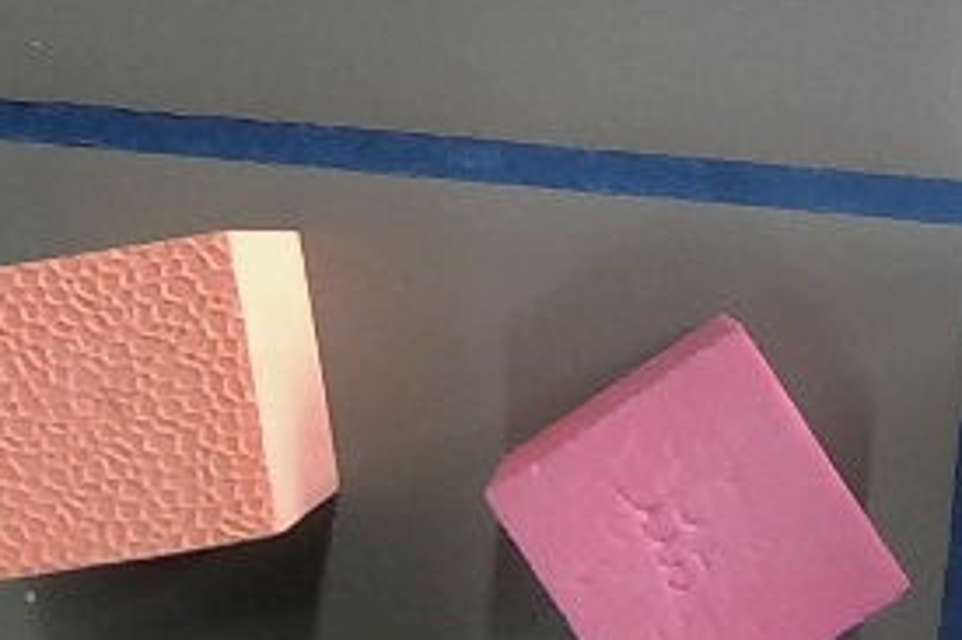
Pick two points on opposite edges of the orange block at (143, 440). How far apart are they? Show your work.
Actual size ≈ 6.0 cm
Opposite edges: (113, 251), (163, 558)
Size in pixels = √((163 - 113)² + (558 - 251)²) = 311 px
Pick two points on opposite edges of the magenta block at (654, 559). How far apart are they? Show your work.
Actual size ≈ 6.0 cm
Opposite edges: (564, 620), (820, 449)
Size in pixels = √((820 - 564)² + (620 - 449)²) = 308 px
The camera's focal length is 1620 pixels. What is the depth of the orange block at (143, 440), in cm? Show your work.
Distance = focal length × actual size / size in pixels = 1620 × 6.0 / 311 = 31.3 cm
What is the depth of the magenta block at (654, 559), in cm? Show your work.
Distance = focal length × actual size / size in pixels = 1620 × 6.0 / 308 = 31.6 cm
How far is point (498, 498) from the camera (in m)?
0.31
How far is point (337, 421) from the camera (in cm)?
37.1
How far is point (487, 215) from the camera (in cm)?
36.9
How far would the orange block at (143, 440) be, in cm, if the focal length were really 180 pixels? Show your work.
Distance = focal length × actual size / size in pixels = 180 × 6.0 / 311 = 3.5 cm
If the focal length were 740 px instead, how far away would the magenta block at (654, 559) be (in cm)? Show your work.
Distance = focal length × actual size / size in pixels = 740 × 6.0 / 308 = 14.4 cm
